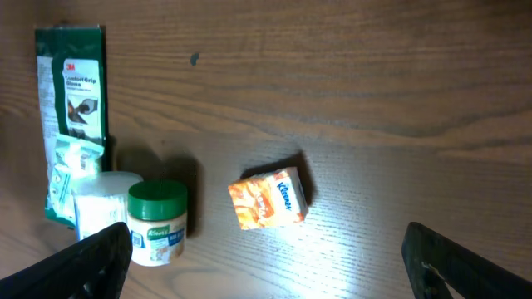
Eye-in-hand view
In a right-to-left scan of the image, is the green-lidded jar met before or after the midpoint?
after
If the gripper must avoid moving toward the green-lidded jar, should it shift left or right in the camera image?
right
